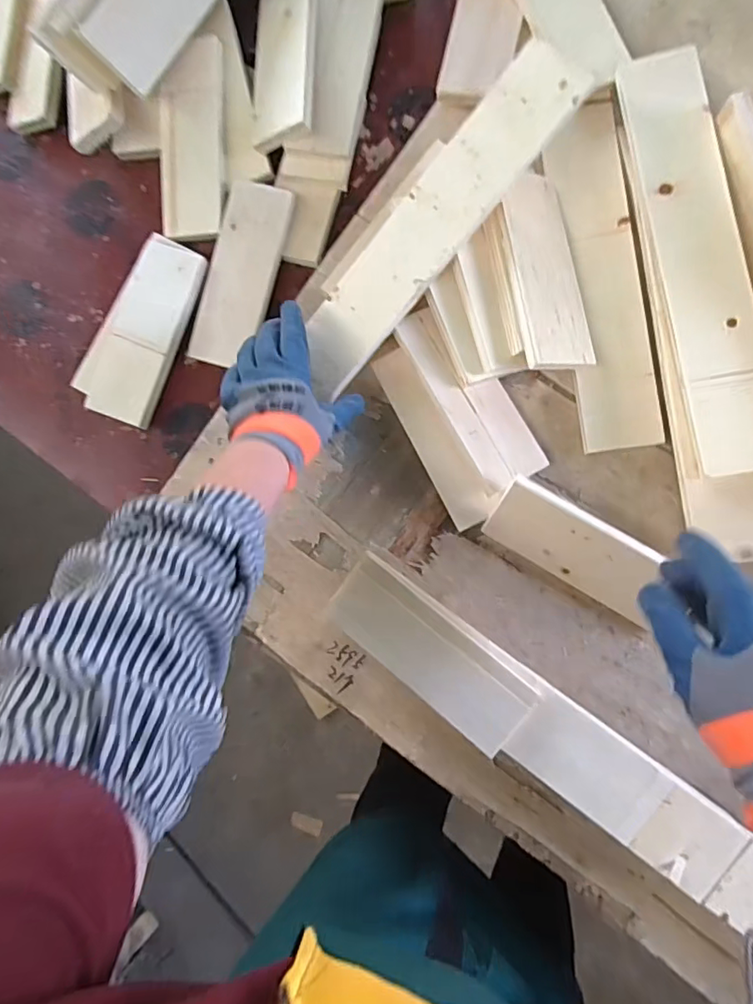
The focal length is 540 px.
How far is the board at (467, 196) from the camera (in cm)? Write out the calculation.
Opposite edges: (565, 61), (312, 369)
Real size ≈ 37.6 cm
Apparent size = sqrt((565 - 312)^2 + (369 - 61)^2) = 399 px
Distance from the camera = focal length * real size / apparent size = 540 * 37.6 / 399 = 50.9 cm
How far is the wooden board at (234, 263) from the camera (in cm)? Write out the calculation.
Opposite edges: (265, 184), (214, 366)
Real size ≈ 20.7 cm
Apparent size = sqrt((265 - 214)^2 + (366 - 184)^2) = 189 px
Distance from the camera = focal length * real size / apparent size = 540 * 20.7 / 189 = 59.1 cm
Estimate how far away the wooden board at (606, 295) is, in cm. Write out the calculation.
Opposite edges: (574, 116), (625, 450)
Real size ≈ 33.4 cm
Apparent size = sqrt((625 - 574)^2 + (450 - 116)^2) = 338 px
Distance from the camera = focal length * real size / apparent size = 540 * 33.4 / 338 = 53.4 cm
